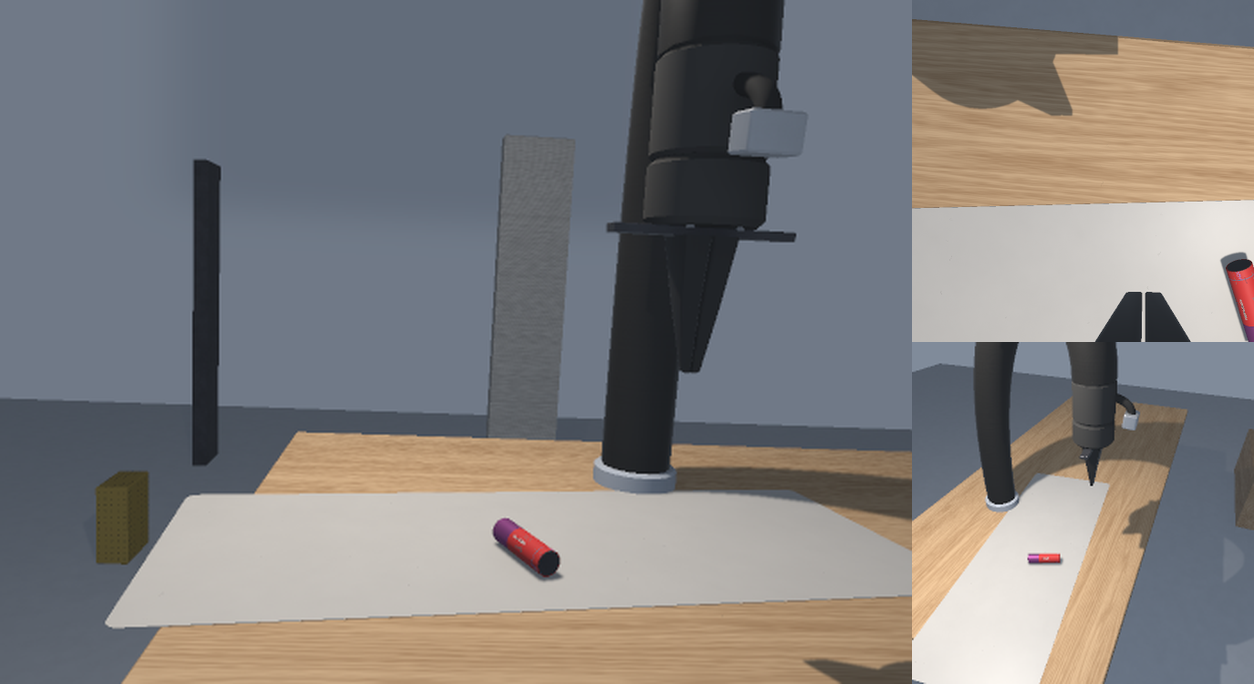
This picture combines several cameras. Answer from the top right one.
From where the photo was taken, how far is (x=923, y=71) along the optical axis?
0.315 m

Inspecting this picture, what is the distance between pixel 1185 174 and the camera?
0.960 ft

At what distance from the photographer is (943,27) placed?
12.12 inches

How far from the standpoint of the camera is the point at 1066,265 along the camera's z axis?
31.8cm

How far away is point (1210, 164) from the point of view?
0.946 feet

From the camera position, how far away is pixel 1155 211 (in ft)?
0.984

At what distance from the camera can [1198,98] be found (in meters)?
0.283

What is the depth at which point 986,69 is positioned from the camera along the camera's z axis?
1.007 feet

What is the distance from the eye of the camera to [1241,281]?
0.904 ft
